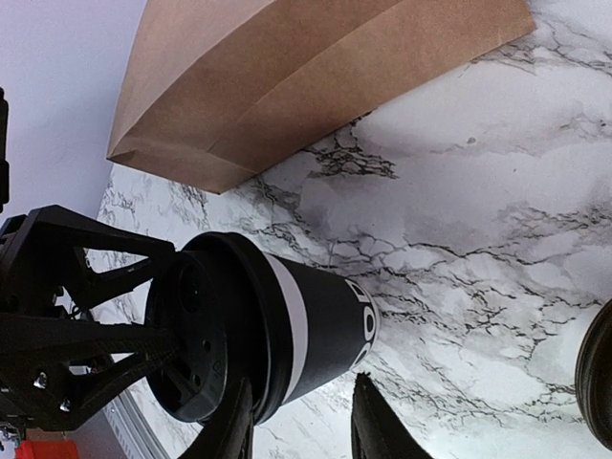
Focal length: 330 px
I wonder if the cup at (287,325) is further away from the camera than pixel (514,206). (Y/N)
N.

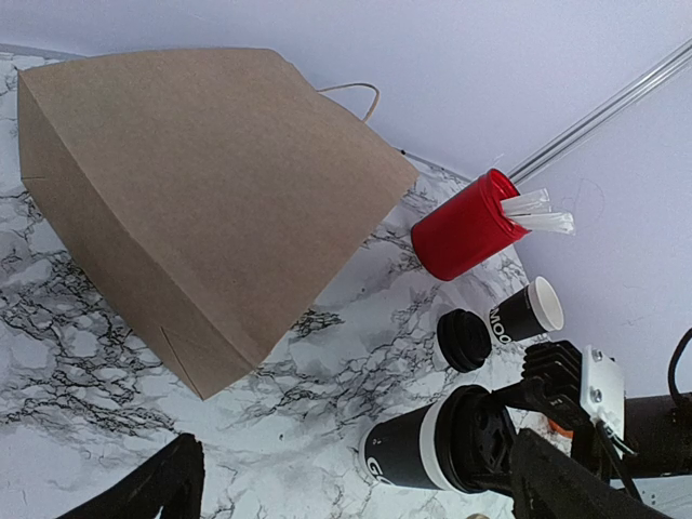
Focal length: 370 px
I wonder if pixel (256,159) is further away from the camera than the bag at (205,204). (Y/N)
Y.

